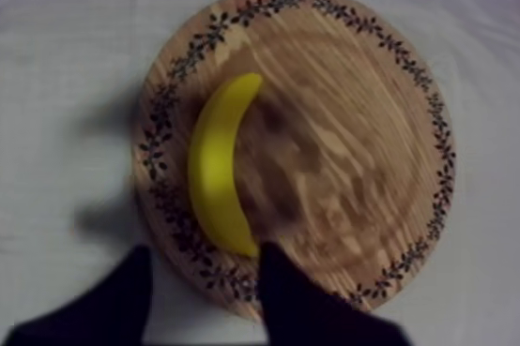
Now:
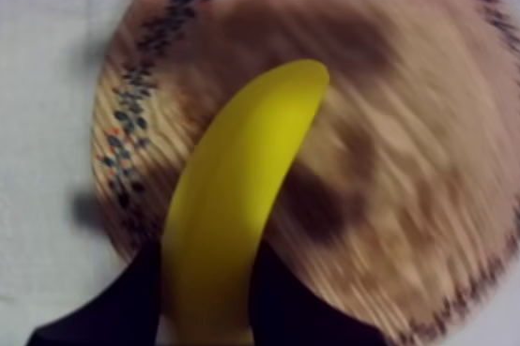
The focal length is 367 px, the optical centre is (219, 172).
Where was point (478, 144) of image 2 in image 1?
[398, 153]
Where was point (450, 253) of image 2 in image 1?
[382, 232]
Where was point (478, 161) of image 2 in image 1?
[398, 165]
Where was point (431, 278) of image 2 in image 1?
[369, 249]
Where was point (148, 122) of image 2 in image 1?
[172, 124]
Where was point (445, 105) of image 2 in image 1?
[371, 125]
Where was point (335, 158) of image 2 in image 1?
[294, 158]
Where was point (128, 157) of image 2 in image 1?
[156, 147]
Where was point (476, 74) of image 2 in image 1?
[395, 105]
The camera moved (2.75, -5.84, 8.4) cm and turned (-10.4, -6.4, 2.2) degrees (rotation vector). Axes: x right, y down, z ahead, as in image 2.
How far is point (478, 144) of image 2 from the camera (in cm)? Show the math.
Same point in image 1: (398, 153)
Lens distortion: too large to triangulate
Depth ≈ 18.8 cm
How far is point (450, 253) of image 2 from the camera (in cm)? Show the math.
Same point in image 1: (382, 232)
Lens distortion: too large to triangulate
Depth ≈ 19.5 cm
